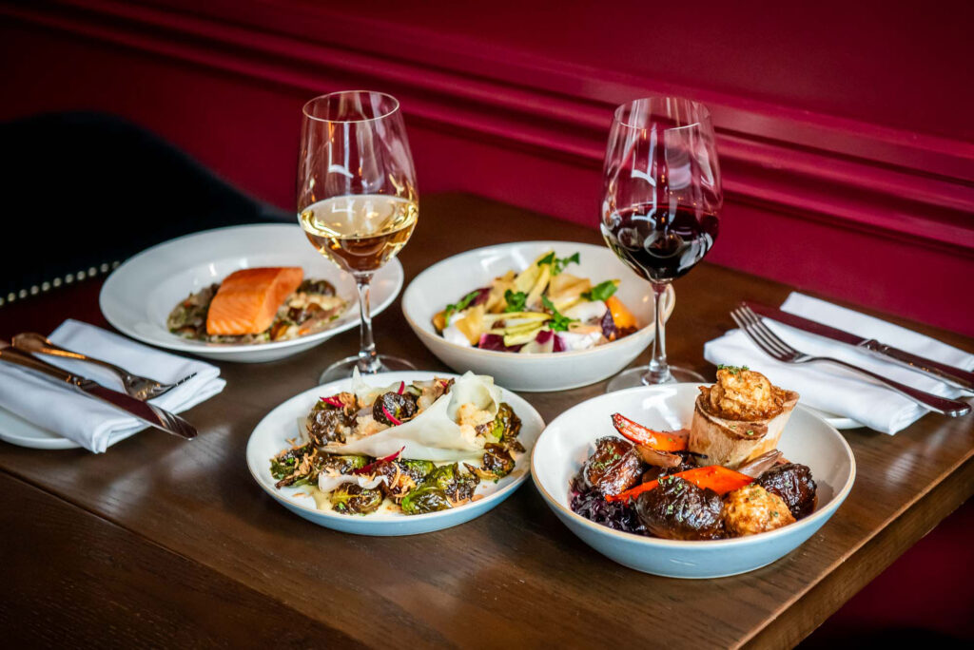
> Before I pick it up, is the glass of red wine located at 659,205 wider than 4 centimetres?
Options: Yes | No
Yes
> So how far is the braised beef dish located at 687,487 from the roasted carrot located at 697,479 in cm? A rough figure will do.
4 centimetres
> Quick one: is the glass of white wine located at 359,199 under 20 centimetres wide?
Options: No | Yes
Yes
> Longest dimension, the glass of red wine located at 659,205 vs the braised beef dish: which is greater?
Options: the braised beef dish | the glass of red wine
the glass of red wine
